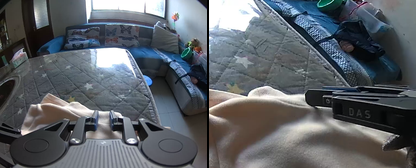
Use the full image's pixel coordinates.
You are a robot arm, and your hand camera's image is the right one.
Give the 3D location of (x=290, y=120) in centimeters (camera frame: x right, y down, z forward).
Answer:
(-2.2, 3.5, 19.5)

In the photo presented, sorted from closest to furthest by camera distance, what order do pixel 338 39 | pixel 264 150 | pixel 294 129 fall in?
1. pixel 264 150
2. pixel 294 129
3. pixel 338 39

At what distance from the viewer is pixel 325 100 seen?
7.98 inches

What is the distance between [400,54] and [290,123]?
5.968 ft

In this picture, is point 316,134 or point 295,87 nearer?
point 316,134

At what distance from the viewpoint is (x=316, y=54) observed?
38.4 cm

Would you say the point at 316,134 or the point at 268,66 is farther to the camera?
the point at 268,66

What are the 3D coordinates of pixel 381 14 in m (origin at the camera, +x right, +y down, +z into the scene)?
(0.608, -0.670, 1.717)

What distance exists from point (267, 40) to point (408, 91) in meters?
0.247

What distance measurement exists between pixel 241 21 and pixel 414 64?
1.707 m

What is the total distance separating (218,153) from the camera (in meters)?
0.134

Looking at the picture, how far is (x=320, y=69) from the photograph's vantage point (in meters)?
0.347

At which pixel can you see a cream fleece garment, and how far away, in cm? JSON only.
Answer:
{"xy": [282, 141], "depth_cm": 16.8}

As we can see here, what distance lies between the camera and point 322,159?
0.174 meters

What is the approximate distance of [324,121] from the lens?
0.220 metres

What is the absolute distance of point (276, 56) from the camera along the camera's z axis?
1.026ft

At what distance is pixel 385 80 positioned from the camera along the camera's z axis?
1518mm

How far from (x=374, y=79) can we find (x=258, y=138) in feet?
4.067
